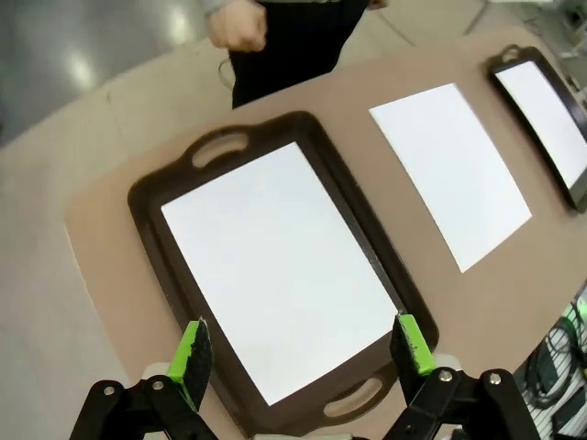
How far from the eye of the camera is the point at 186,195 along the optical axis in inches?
17.17

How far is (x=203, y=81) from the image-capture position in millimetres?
1533

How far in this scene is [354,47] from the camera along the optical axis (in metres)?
1.72

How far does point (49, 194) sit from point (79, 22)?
123.3 centimetres

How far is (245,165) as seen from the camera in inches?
17.96

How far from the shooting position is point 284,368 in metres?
0.40

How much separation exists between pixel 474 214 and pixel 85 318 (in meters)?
1.45

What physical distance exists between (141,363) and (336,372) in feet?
0.85

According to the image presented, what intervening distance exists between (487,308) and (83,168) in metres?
1.64

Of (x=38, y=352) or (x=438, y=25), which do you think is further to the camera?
(x=438, y=25)

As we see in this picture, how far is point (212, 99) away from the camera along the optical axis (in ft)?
4.96

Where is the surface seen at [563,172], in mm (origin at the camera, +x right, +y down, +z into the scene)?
(589, -105, 536)

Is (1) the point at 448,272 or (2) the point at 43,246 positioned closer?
(1) the point at 448,272

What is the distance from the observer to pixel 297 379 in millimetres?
393

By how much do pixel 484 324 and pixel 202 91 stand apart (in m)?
1.54

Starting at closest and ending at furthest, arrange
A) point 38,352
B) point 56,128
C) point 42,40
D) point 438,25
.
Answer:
point 38,352 → point 56,128 → point 42,40 → point 438,25

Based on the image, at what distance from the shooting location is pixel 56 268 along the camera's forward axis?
1.23 meters

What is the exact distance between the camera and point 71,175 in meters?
1.33

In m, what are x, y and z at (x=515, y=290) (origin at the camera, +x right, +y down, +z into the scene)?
(0.381, 0.117, 0.463)

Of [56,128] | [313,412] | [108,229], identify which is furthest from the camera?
[56,128]

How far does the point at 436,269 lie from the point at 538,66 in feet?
2.17

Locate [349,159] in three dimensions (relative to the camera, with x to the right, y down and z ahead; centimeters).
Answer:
(8.7, -9.1, 48.3)

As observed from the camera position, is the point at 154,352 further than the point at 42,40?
No
